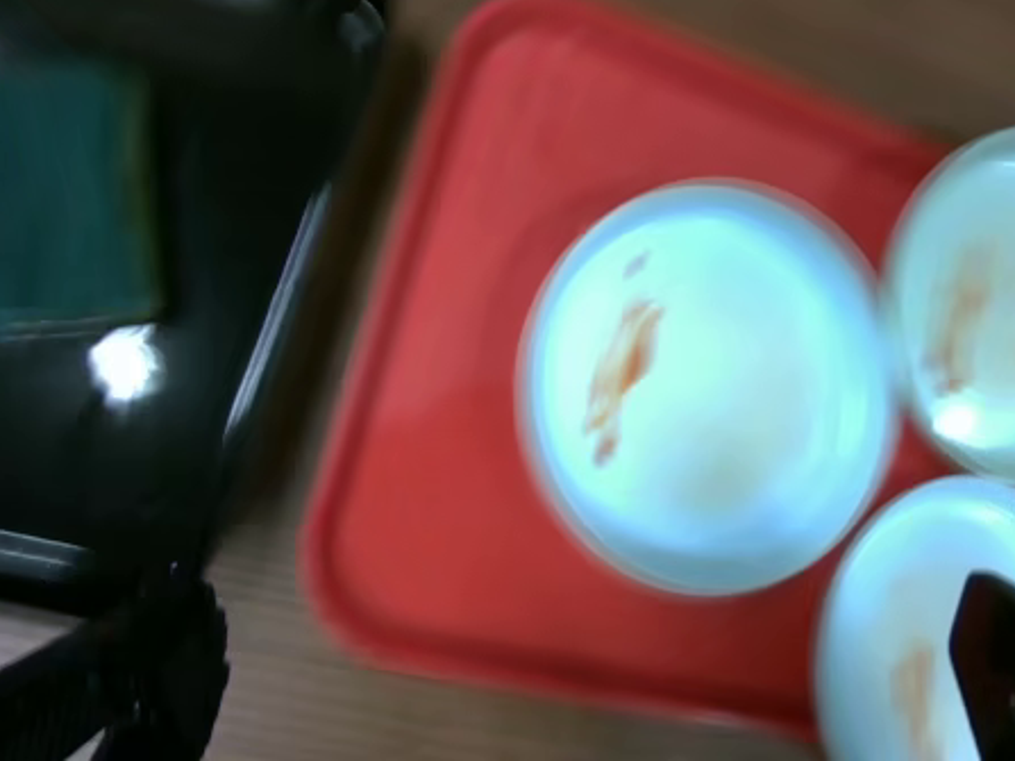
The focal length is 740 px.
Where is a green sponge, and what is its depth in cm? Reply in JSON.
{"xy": [44, 121], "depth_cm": 25.5}
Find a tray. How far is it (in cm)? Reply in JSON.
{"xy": [589, 110], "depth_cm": 34.1}
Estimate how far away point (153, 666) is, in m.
0.081
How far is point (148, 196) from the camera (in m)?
0.279
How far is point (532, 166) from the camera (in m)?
0.332
